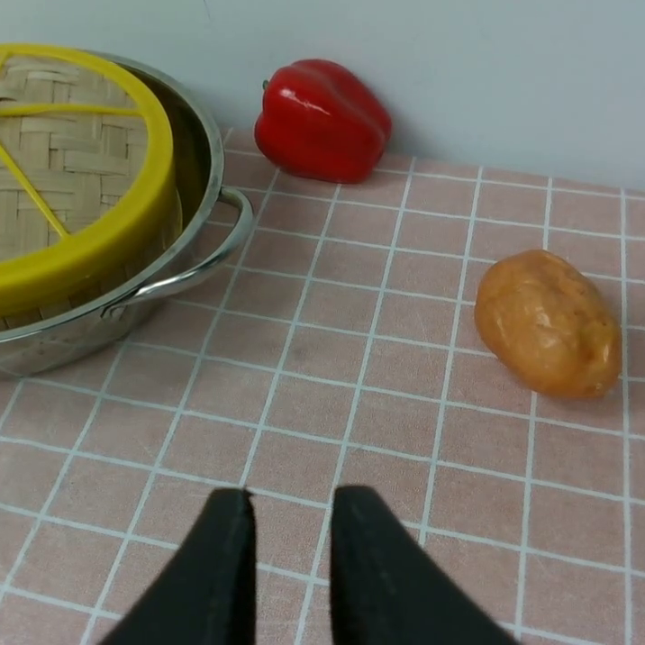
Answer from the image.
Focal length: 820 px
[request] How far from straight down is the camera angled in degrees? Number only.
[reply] 41
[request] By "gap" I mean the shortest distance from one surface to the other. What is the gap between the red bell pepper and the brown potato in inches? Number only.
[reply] 5.7
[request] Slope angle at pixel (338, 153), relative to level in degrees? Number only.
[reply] 88
